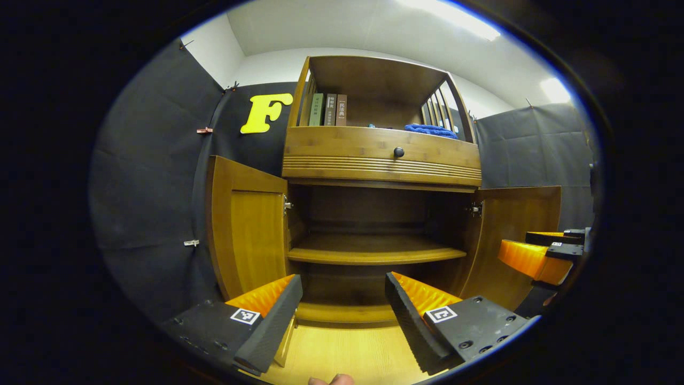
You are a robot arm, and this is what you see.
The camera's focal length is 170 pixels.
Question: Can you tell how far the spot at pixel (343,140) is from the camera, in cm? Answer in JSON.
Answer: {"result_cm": 41.6}

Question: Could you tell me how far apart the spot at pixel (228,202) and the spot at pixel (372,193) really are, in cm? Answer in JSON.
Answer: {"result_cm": 69.2}

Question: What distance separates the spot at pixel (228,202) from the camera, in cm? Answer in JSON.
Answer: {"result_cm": 15.9}

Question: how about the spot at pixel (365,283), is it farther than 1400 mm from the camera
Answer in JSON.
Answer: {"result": false}

